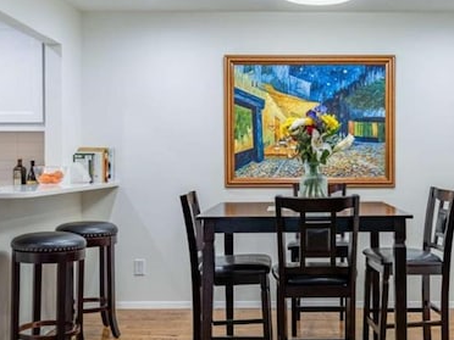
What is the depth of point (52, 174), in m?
3.743
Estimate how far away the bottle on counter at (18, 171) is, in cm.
457.0
